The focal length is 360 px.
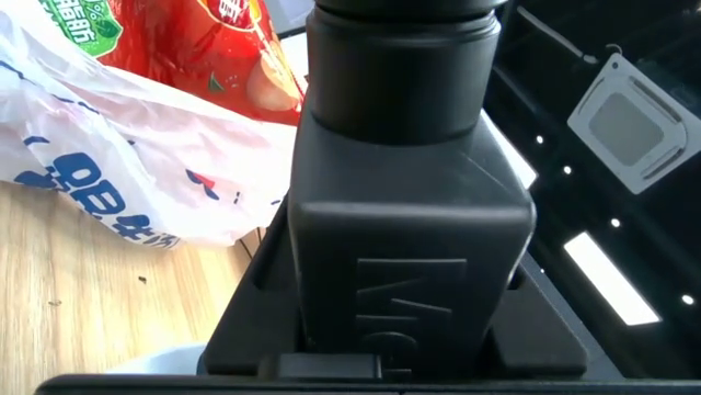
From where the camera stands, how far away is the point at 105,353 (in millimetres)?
137

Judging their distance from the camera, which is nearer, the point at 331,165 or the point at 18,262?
the point at 331,165

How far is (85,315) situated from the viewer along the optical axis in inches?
5.42

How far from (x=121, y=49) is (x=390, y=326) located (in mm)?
181

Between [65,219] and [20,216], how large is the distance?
2.0 cm

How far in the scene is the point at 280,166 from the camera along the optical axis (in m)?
0.231

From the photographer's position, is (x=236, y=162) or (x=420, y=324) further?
(x=236, y=162)

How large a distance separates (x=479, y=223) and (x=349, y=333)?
0.109 feet

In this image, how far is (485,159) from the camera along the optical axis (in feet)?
0.202

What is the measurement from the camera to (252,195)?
225 millimetres

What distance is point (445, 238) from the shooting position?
0.055m

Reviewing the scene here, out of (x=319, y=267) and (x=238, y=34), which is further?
(x=238, y=34)

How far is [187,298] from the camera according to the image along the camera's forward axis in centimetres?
21.9

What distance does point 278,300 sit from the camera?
0.259ft

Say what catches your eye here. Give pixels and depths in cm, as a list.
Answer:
- scanner (405, 252): 5.6 cm
- shopping bag (130, 165): 15.2 cm

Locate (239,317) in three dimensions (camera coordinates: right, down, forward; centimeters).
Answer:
(-2.3, 2.5, 7.5)

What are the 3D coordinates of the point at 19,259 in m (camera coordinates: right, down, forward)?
(-0.114, 0.021, 0.123)

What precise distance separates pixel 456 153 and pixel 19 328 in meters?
0.139
